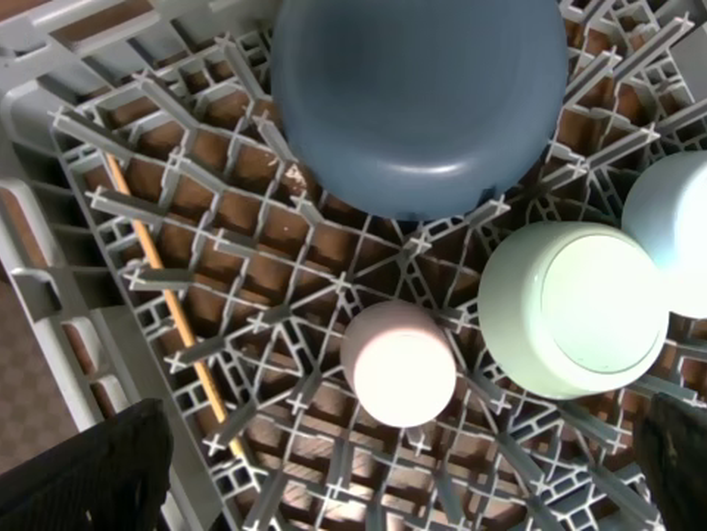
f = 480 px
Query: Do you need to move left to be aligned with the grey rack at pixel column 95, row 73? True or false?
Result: true
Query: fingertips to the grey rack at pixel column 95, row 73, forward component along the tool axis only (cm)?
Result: Around 28.3cm forward.
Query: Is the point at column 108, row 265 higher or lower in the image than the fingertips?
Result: In the image, the point at column 108, row 265 appears higher than the fingertips.
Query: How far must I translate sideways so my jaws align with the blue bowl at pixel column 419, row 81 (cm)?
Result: Something like 1.2cm right.
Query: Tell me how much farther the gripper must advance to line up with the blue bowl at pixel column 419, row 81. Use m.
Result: About 0.227m, forward only.
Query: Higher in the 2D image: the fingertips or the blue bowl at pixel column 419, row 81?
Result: In the 2D image, the blue bowl at pixel column 419, row 81 appears higher than the fingertips.
